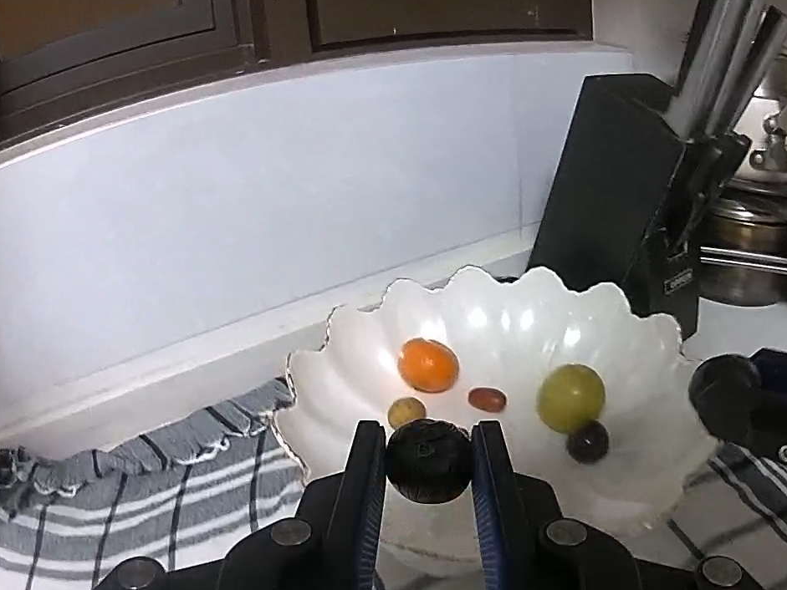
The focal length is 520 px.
[request] Is the small dark round fruit at column 431, row 459 nearer to the camera than the green fruit at column 569, row 399, or the other way round?
[reply] The small dark round fruit.
[request] the green fruit at column 569, row 399, width
No need to be exact.
[reply] Approximately 2 in.
[request] Estimate the camera's range to the white scalloped bowl. No need to be exact.
[reply] Approximately 17 in.
